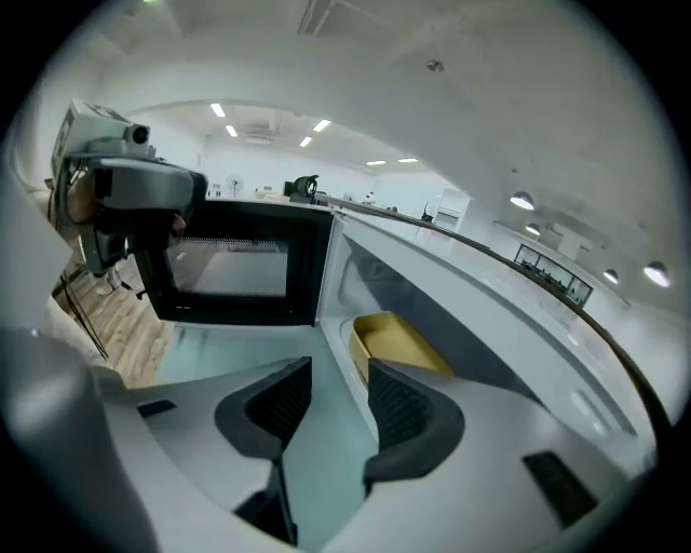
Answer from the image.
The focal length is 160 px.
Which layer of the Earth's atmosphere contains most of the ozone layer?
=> The stratosphere
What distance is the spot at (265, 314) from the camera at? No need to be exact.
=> approx. 31 centimetres
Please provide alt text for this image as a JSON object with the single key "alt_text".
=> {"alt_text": "Fisheye view of a gripper in front of an open white microwave holding a yellow container, in a bright room with ceiling lights."}
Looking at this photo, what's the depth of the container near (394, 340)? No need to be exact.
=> approx. 27 centimetres
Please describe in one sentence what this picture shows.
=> A fisheye view shows a gripper with dark-padded jaws facing an open microwave that contains a yellow container, with another device near the microwave door and a bright white room beyond.
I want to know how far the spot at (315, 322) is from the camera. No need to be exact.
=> approx. 35 centimetres
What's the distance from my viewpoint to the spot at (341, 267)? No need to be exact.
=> approx. 28 centimetres
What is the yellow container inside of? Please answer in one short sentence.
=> The yellow container is inside the open microwave.
